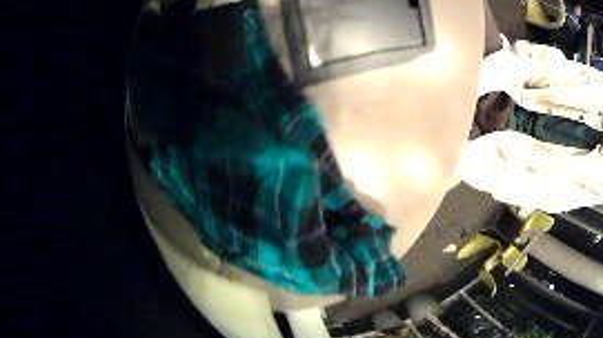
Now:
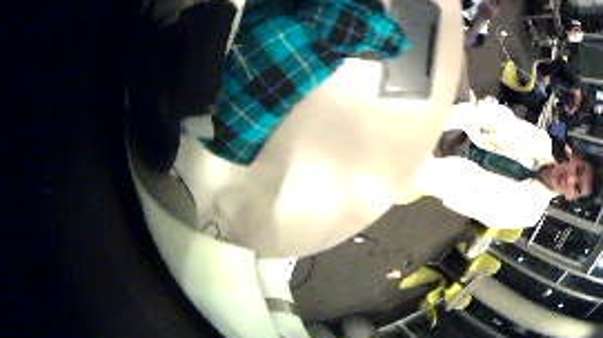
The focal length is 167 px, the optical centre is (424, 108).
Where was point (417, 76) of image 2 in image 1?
[390, 14]
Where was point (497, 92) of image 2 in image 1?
[525, 33]
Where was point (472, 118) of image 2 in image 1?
[513, 72]
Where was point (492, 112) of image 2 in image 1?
[537, 57]
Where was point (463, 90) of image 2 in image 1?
[492, 34]
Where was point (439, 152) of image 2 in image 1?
[477, 129]
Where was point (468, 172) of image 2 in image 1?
[521, 151]
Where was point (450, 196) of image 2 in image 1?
[501, 188]
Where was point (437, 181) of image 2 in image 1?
[480, 171]
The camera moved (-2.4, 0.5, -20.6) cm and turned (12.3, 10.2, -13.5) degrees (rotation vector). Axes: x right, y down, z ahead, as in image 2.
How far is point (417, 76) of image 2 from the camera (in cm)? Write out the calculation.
In image 1: (390, 14)
Lens distortion: too large to triangulate
Estimated depth ≈ 35.8 cm
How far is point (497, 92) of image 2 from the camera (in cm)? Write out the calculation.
In image 1: (525, 33)
Lens distortion: too large to triangulate
Estimated depth ≈ 207.4 cm
